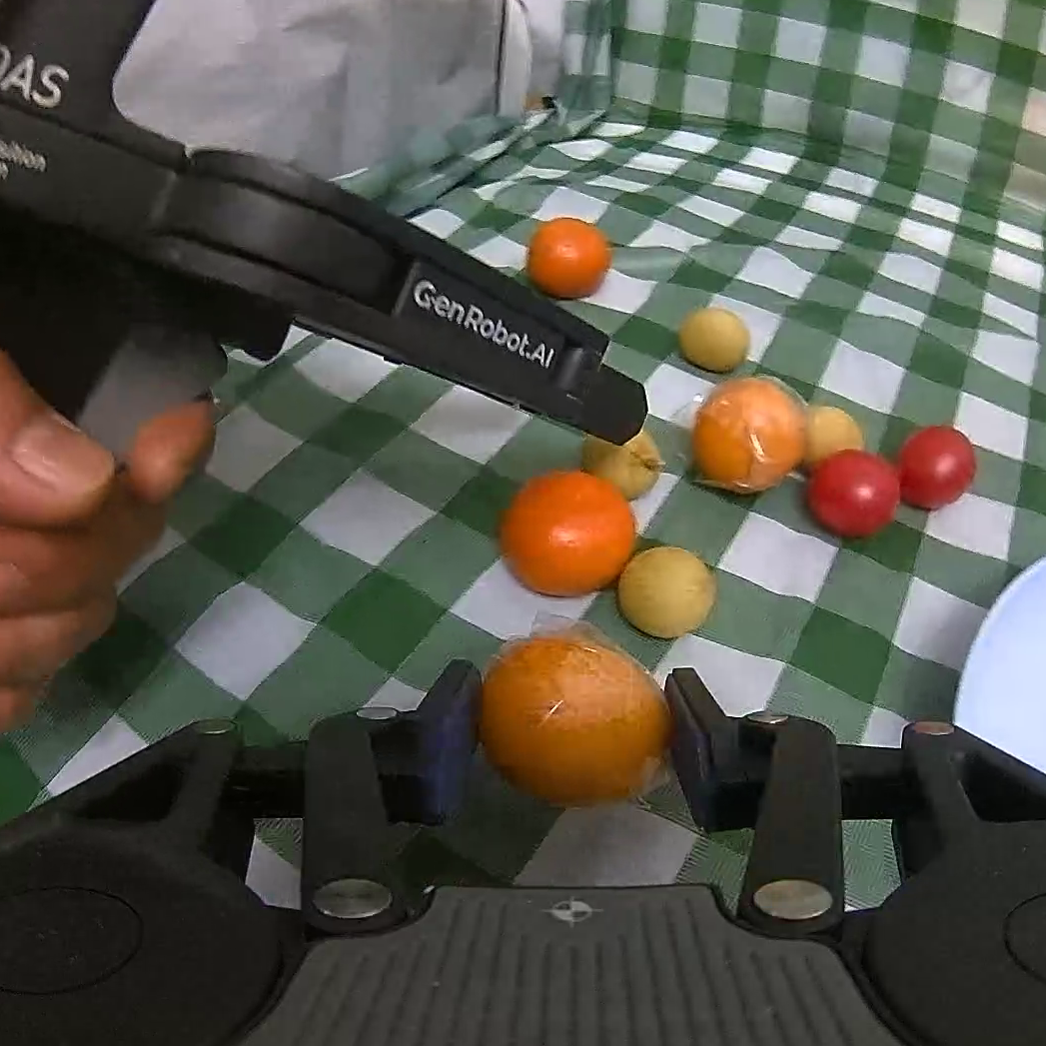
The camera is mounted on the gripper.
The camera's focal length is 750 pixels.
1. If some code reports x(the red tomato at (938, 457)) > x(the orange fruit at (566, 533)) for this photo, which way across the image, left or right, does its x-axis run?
Right.
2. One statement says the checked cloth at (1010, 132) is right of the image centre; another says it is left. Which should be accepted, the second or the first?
The first.
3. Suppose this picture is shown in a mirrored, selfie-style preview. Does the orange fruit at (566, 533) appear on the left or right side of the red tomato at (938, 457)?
Right.
